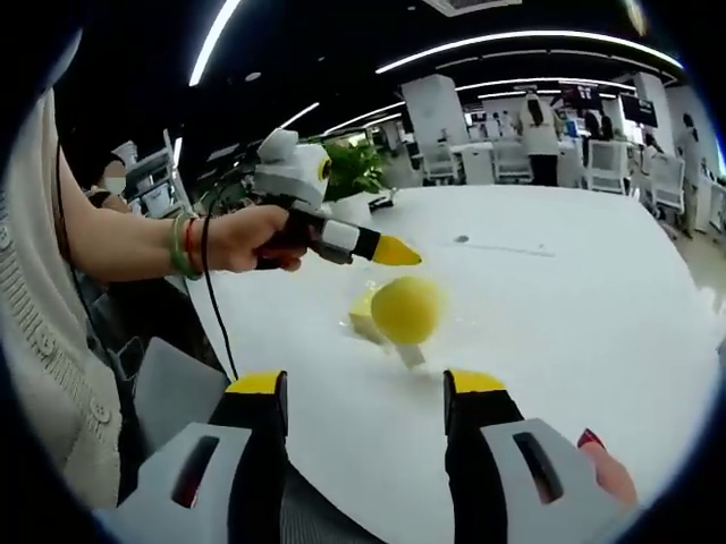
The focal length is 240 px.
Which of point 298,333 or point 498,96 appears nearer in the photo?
point 298,333

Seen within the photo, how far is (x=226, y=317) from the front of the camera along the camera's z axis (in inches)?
23.03

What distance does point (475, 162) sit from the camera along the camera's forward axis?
2682 millimetres

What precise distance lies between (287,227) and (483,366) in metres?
0.291

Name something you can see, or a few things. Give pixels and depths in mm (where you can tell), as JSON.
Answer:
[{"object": "round yellow silicone block", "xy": [406, 308], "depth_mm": 240}, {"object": "desk", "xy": [567, 306], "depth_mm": 286}, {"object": "red nail", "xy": [589, 438]}]

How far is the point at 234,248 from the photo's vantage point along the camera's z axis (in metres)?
0.206

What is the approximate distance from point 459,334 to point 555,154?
274.4 cm

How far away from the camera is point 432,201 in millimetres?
953

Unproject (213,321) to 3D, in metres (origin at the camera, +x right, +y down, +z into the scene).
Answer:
(-0.444, 0.155, 0.591)

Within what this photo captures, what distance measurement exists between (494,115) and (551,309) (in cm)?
595.4

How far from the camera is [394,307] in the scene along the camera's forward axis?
0.806ft

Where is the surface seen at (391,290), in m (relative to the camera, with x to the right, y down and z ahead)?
(0.028, 0.023, 0.250)

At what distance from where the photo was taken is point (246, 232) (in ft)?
0.665

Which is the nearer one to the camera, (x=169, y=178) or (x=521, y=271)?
(x=521, y=271)

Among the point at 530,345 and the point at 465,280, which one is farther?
the point at 465,280

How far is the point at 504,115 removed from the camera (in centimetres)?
402.0

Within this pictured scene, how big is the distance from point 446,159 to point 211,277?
10.556 feet

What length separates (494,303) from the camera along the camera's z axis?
0.362 m
